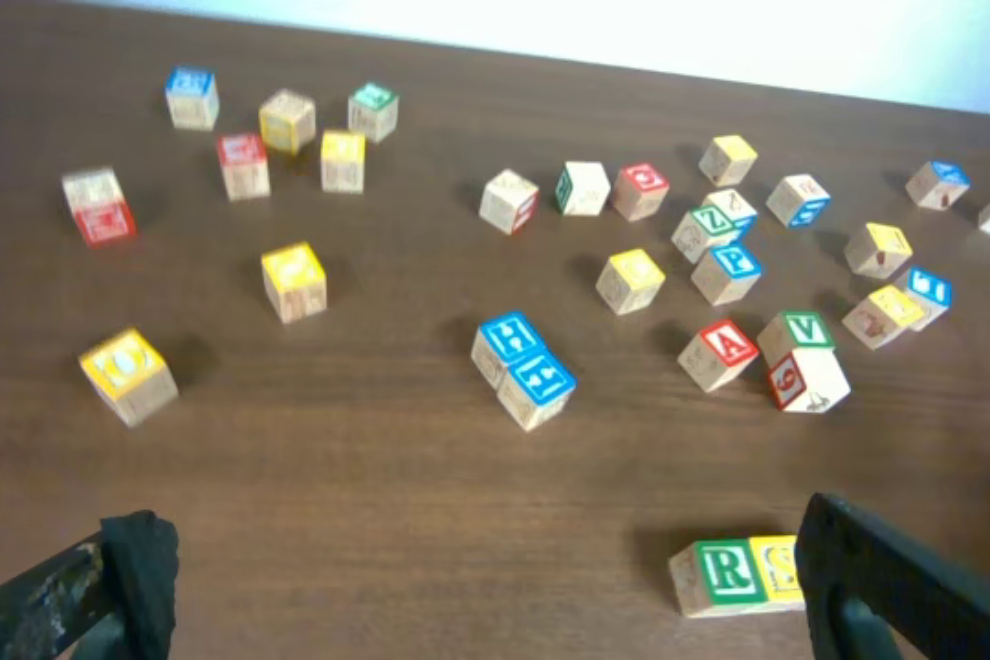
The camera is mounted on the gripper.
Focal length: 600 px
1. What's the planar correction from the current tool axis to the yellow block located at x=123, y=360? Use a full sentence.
To line the gripper up with the yellow block located at x=123, y=360 in its own frame, it should move 178 millimeters left and 75 millimeters down.
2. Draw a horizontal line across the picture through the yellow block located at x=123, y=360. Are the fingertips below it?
Yes.
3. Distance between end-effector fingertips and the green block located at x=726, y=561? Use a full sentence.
From the end effector fingertips to the green block located at x=726, y=561 it is 251 millimeters.
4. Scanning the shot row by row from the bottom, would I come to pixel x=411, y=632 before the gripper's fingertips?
Yes.
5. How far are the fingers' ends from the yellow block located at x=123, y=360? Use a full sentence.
Right now, the yellow block located at x=123, y=360 is 277 millimeters from the gripper tips.
